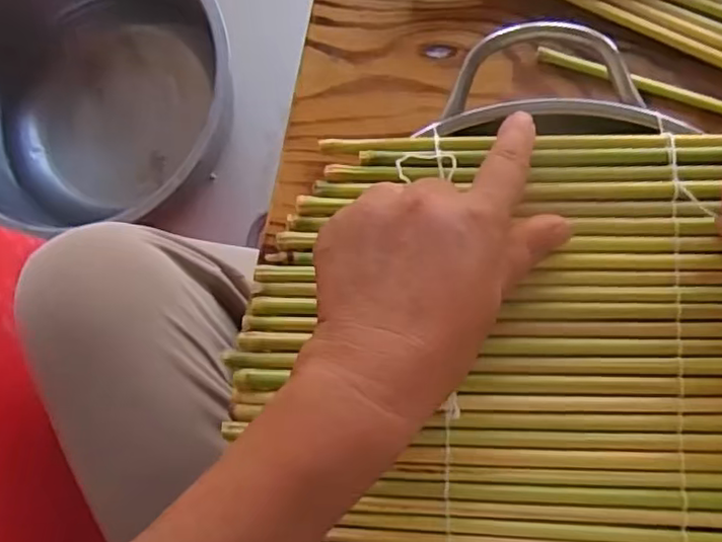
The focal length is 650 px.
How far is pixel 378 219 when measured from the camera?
0.850 ft

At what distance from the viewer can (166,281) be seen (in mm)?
391

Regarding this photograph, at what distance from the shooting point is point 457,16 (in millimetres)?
419

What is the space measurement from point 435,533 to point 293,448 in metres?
0.100

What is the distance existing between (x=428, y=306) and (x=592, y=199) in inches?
4.56

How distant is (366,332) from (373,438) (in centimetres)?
3.9

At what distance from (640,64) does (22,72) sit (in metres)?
0.815

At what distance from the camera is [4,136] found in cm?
90.3

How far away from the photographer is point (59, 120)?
942mm

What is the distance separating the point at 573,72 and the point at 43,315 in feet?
1.106

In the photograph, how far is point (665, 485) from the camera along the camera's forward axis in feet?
0.924

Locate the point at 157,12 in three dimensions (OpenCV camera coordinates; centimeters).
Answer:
(-26.0, -33.2, 84.8)

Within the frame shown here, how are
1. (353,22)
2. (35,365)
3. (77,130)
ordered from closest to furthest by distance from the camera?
(35,365), (353,22), (77,130)

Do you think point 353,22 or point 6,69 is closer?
point 353,22

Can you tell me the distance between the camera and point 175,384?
36.8cm

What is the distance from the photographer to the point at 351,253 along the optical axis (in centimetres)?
25.8

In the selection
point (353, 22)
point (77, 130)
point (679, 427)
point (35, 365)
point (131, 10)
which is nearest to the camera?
point (679, 427)

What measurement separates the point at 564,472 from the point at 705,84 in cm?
24.8

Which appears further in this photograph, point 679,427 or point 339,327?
point 679,427

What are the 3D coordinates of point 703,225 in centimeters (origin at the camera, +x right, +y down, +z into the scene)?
(15.7, -2.1, 29.1)

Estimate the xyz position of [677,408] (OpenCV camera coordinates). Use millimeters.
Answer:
(143, 62, 285)

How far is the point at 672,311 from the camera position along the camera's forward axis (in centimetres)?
29.2

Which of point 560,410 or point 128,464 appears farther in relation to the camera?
point 128,464
